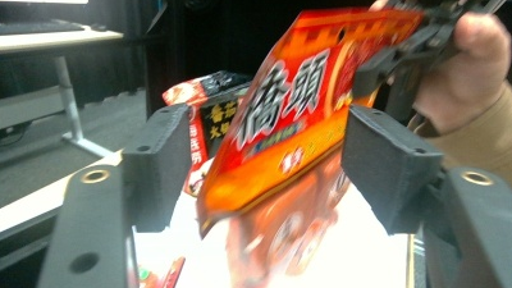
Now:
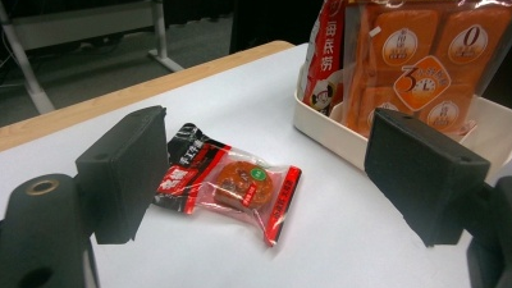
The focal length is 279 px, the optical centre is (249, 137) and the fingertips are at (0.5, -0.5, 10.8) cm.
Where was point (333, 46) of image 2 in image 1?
[198, 143]
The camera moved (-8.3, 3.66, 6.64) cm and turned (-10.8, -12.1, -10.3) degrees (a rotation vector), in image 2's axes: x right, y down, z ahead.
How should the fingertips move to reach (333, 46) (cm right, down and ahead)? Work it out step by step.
Same point in image 1: (198, 143)
Lens distortion: small
Without the rotation = (198, 143) rotated by (10.8, 12.1, 10.3) degrees = (262, 86)
Shift in x = 262 − 333 = -71 px
Pixels from centre = 262 − 249 = 13 px
Depth = (focal length × move right − pixels from centre × move ahead) ÷ shift = (279 × (-8.3) − 13 × 6.64) ÷ (-71) = (-2315.7 − 86.32) ÷ (-71) = -2402.02 ÷ (-71) = 33.8 cm
Right of the camera = (x − centre x) × depth ÷ focal length = (333 − 249) × 33.8 ÷ 279 = 10.2 cm
Down from the camera = (y − centre y) × depth ÷ focal length = (46 − 137) × 33.8 ÷ 279 = -11.0 cm
Offset = (right, down, depth) − fingertips = (10.2, -11.0, 33.8) − (0.5, -0.5, 10.8) = (9.7, -10.5, 23.0) cm
Between the fingers? no
